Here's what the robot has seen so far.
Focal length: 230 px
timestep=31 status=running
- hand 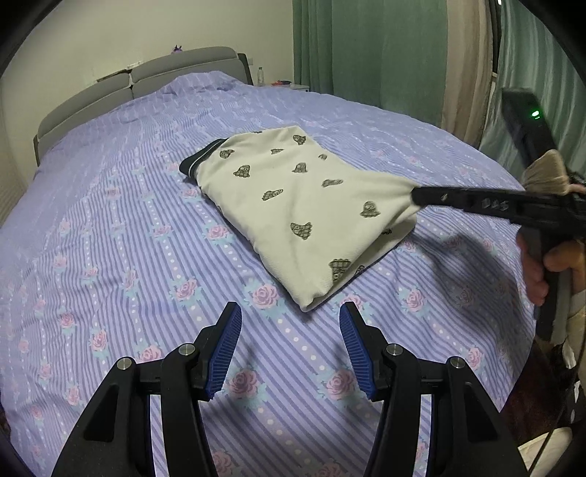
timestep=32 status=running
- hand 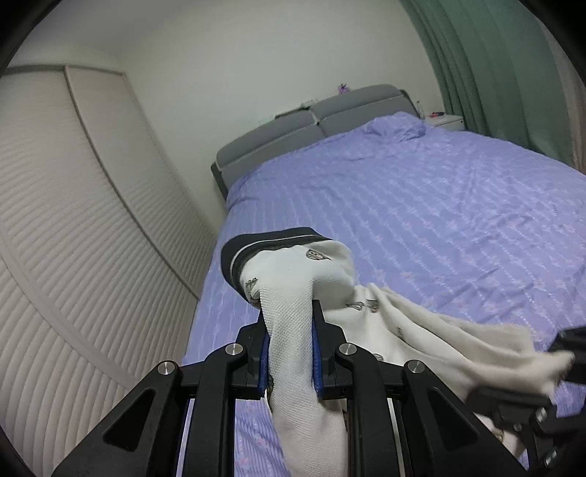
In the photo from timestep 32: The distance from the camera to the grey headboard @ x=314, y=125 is 161.6 cm.
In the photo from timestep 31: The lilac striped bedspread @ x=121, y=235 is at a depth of 21.1 cm.
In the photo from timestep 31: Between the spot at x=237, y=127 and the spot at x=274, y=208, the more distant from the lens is the spot at x=237, y=127.
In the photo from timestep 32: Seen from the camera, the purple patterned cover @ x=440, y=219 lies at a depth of 53.0 cm.
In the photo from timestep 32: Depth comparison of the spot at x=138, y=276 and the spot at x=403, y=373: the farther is the spot at x=138, y=276.
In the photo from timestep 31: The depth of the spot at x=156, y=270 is 17.6 cm.
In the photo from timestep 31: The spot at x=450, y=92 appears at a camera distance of 81.8 cm.
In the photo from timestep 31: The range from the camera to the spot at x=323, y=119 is 47.0 cm.
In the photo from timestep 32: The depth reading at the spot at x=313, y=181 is 113.7 cm.
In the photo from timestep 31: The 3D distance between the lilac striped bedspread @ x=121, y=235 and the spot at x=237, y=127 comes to 35.0 cm.
